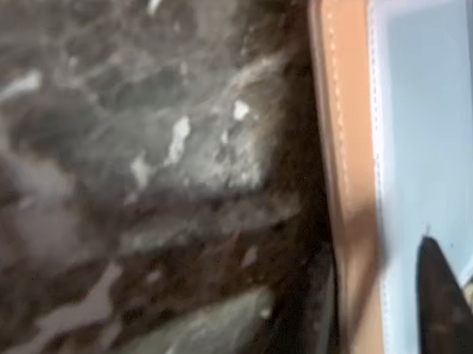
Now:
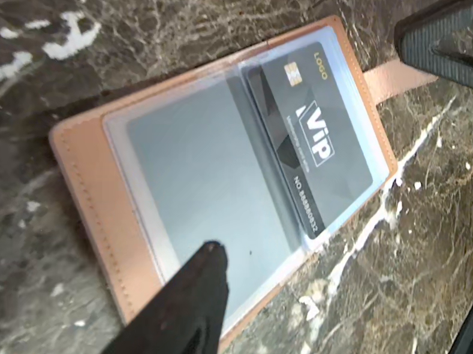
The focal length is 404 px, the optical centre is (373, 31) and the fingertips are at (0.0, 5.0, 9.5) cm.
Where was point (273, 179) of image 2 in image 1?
out of view
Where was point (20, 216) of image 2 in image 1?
[224, 123]
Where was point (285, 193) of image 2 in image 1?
out of view
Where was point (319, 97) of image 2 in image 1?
out of view
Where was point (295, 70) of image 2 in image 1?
out of view
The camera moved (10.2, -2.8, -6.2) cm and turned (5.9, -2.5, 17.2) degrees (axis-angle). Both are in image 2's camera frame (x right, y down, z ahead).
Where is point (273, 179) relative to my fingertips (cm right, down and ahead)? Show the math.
Match in image 1: out of view, so can't triangulate
Estimated depth ≈ 19.7 cm
Right of the camera ≈ -4.9 cm
Down from the camera ≈ 6.7 cm
Offset = (right, down, depth) - fingertips = (-4.9, 6.7, 19.7) - (0.0, 5.0, 9.5) = (-4.9, 1.7, 10.2) cm
Between the fingers? no
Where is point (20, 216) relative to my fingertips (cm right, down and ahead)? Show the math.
Match in image 1: (224, 123)
Lens distortion: small
Without the rotation = (224, 123) rotated by (-5.9, 2.5, -17.2) degrees = (279, 205)
Shift in x = 279 - 20 = 259 px
Pixels from centre = 279 - 373 = -94 px
Depth = (focal length × move right - pixels from centre × move ahead) / shift = (404 × 10.2 - (-94) × (-6.2)) / 259 = (4120.8 - 582.8) / 259 = 3538 / 259 = 13.7 cm
Right of the camera ≈ -12.0 cm
Down from the camera ≈ 5.9 cm
Offset = (right, down, depth) - fingertips = (-12.0, 5.9, 13.7) - (0.0, 5.0, 9.5) = (-12.0, 0.9, 4.2) cm
Between the fingers? no
